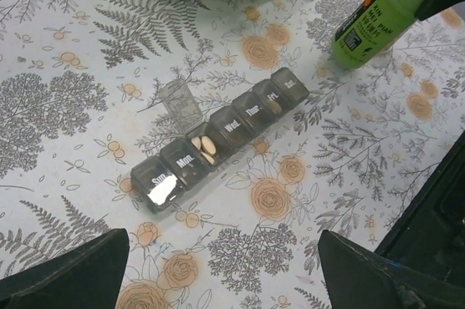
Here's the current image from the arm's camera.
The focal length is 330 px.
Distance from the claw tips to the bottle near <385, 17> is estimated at 30 centimetres.
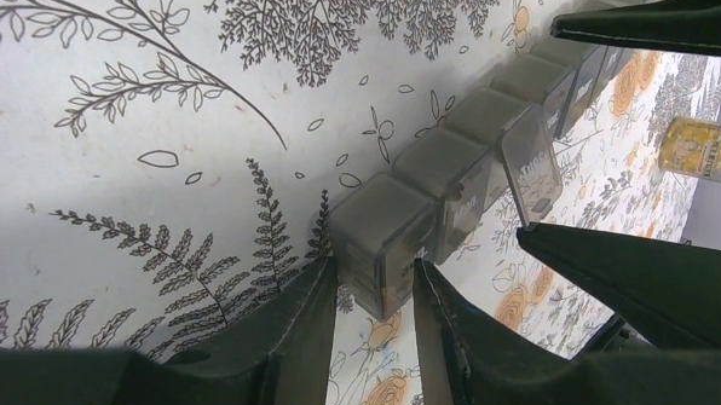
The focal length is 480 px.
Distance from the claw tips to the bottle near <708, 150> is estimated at 38 centimetres.
